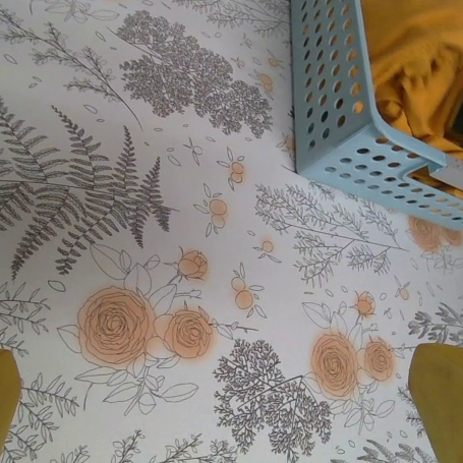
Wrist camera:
Q: What lateral and vertical jog brings the TCP onto the line toward the cloth near x=446, y=33? No need to be exact. Don't use digits.
A: six inches to the right / three inches up
Q: How far past the fingertips, in the pointing direction, is the basket near x=349, y=150? No need to be exact. Don't use digits.
A: seven inches
Q: What's the remaining forward stroke to the cloth near x=446, y=33? No need to be exact. Don't use digits.
A: eight inches
Q: need to line the fingers up with the basket near x=349, y=150, which way, left or right?
A: right
